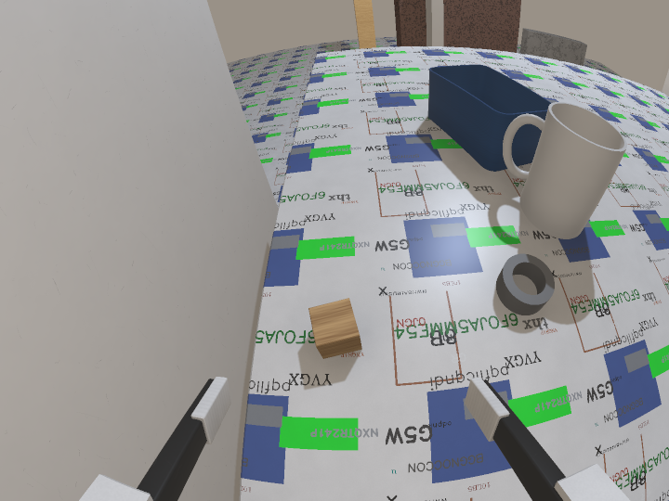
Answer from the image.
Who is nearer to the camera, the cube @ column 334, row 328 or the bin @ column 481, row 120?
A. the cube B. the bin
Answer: A
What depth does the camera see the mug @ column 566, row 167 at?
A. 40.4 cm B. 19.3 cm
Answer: B
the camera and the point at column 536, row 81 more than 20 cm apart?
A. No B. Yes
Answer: B
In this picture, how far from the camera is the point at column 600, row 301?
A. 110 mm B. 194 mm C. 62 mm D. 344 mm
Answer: B
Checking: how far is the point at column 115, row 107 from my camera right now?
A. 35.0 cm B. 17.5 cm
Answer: A
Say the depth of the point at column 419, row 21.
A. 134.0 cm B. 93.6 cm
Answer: A
